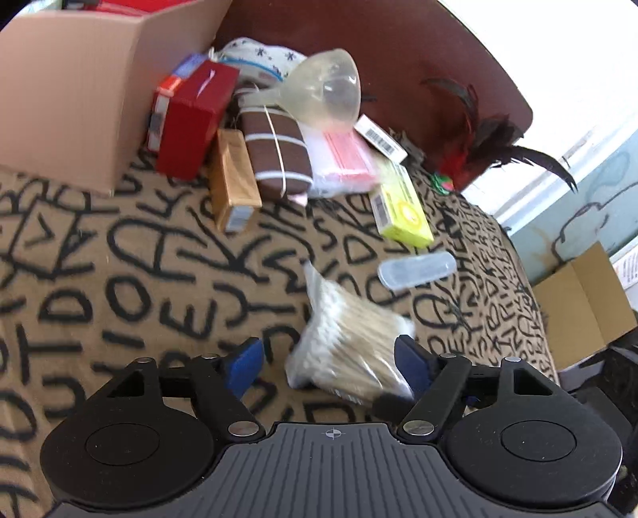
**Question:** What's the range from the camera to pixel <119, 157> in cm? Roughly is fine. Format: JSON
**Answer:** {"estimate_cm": 14}

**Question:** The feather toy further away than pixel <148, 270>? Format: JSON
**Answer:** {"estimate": true}

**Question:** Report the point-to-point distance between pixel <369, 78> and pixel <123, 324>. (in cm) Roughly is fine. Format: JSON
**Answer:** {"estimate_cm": 41}

